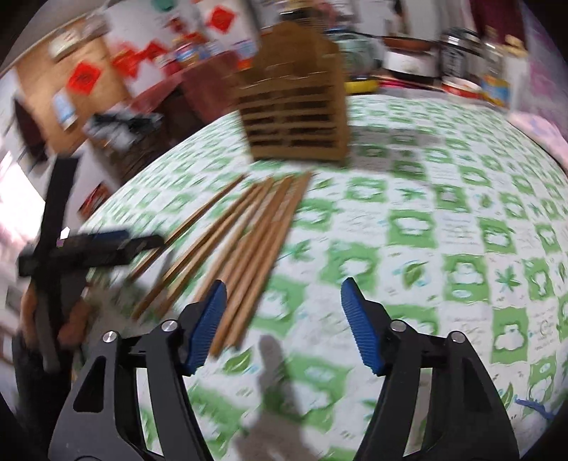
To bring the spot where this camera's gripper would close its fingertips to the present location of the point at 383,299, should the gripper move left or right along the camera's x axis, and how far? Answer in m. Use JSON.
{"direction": "right", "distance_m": 0.065}

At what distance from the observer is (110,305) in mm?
166

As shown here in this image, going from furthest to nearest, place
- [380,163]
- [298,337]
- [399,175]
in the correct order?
[380,163] → [399,175] → [298,337]

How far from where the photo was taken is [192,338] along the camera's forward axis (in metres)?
0.069

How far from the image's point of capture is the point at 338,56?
187mm

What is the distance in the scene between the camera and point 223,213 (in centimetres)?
23.3

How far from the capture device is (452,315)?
104 millimetres

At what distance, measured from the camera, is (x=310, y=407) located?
0.090 meters

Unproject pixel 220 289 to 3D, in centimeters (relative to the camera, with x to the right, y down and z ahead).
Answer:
(-3.3, 3.3, 10.7)

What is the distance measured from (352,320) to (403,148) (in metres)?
0.260

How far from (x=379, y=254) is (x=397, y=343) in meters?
0.098

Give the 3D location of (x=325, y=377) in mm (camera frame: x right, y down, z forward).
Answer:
(24, 87, 102)

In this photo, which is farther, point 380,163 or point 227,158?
point 227,158

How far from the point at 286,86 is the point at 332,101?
2.19 inches

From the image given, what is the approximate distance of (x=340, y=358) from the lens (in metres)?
0.109

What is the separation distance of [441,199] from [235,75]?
28.2 centimetres

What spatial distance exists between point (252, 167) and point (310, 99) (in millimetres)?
127

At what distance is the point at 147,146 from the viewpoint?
1.722 meters

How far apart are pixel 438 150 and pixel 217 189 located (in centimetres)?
31.6

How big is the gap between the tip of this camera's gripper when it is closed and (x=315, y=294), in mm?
28

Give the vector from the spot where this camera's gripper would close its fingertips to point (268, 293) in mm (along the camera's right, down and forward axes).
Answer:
(-13, 12, 25)

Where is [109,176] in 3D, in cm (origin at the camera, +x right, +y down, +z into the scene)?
(-178.6, -51.0, 165.9)

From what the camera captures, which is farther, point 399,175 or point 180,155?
point 180,155

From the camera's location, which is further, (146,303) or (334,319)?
(146,303)

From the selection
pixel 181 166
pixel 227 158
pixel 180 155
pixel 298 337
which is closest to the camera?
pixel 298 337

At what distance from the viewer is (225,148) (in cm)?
38.4

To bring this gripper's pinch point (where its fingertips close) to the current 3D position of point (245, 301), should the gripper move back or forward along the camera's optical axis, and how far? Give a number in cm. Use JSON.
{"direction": "forward", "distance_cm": 2.0}
